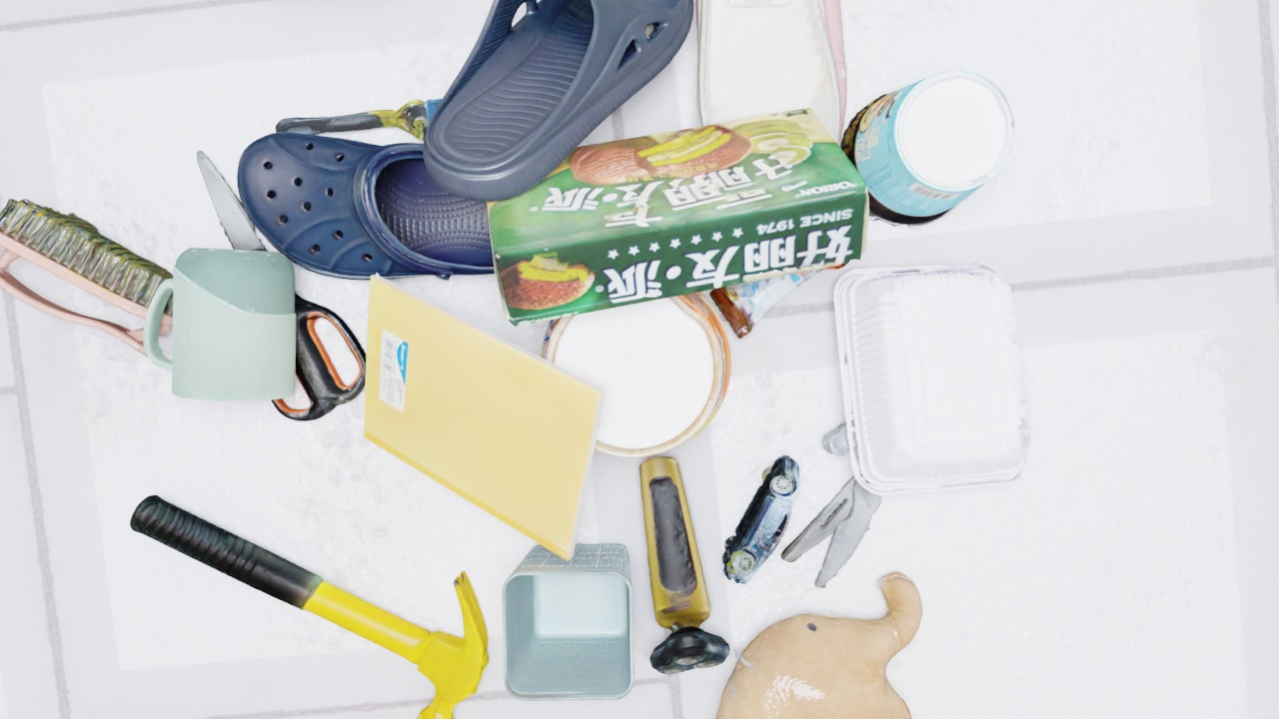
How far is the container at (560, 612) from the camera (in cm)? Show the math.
Edge pixels: (577, 544), (577, 698)
Physical span across the view ≈ 11.5 cm
Span in pixels = 698 - 544 = 154 px
Focal length ≈ 920 px
Distance from the camera = focal length × physical span / span in pixels = 920 × 11.5 / 154 = 68.7 cm
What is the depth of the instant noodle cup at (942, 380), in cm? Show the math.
Edge pixels: (930, 267), (930, 489)
Physical span across the view ≈ 16.3 cm
Span in pixels = 489 - 267 = 222 px
Distance from the camera = focal length × physical span / span in pixels = 920 × 16.3 / 222 = 67.5 cm
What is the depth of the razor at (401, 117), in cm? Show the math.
Edge pixels: (280, 120), (429, 120)
Physical span across the view ≈ 11.6 cm
Span in pixels = 429 - 280 = 149 px
Distance from the camera = focal length × physical span / span in pixels = 920 × 11.6 / 149 = 71.6 cm
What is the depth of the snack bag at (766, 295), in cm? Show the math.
Edge pixels: (739, 337), (817, 270)
Physical span across the view ≈ 8.0 cm
Span in pixels = √((817 - 739)² + (337 - 270)²) = 103 px
Distance from the camera = focal length × physical span / span in pixels = 920 × 8.0 / 103 = 71.5 cm
